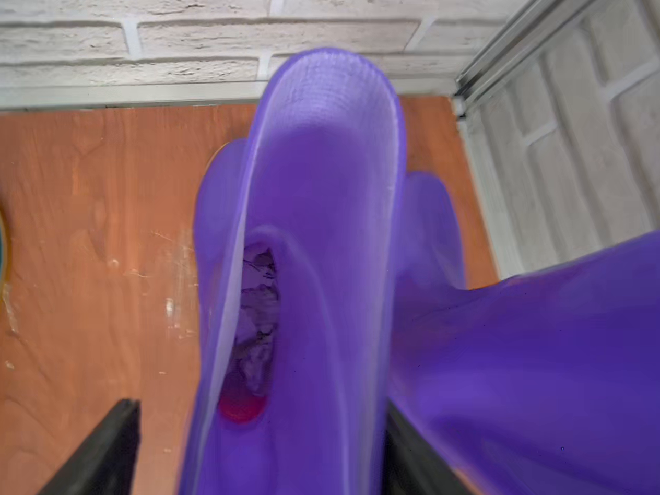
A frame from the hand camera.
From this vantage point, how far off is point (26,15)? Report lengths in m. 0.24 metres.
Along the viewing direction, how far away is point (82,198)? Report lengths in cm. 30 centimetres.
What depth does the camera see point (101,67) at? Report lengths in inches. 12 inches.
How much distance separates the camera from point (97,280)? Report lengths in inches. 12 inches.
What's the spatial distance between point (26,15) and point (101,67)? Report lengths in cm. 8 centimetres.
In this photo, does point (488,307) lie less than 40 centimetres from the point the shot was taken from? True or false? True.
